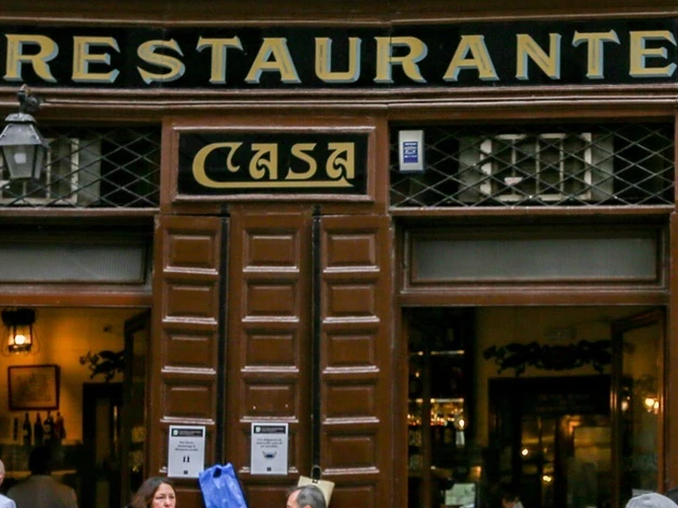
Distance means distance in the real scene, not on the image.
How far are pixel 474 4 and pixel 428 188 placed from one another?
1.20 meters

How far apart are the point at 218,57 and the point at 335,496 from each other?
292cm

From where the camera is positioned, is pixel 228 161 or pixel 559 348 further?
pixel 559 348

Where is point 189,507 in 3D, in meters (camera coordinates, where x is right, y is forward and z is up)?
(-0.92, 9.76, -1.58)

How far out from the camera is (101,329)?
1408 cm

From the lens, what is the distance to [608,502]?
1145 cm

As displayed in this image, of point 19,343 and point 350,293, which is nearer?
point 350,293

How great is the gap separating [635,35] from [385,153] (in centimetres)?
174

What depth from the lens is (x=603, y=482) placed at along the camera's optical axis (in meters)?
11.8

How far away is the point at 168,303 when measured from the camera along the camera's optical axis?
10.0 meters

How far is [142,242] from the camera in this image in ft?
34.2

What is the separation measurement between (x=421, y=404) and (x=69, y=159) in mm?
2851

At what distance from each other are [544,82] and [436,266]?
1.36m

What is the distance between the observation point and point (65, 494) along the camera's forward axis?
1140cm

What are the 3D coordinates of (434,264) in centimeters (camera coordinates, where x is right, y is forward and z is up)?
(62, 1004, -7)

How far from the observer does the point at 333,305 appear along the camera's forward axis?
986cm

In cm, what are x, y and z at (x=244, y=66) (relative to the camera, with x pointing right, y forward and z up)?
(-59, 1021, 120)

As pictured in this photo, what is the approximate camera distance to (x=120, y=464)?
13.8 m

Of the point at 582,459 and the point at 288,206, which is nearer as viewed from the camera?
the point at 288,206

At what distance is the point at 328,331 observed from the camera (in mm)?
9841

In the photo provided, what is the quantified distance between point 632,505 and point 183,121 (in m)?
5.57
